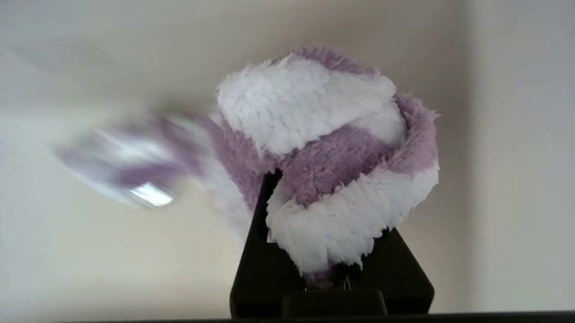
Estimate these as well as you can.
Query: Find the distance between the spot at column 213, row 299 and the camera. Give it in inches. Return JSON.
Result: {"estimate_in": 12.8}
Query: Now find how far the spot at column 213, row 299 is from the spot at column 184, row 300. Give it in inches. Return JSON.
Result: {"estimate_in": 1.5}
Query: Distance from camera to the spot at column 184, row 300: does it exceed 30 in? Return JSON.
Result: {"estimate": false}
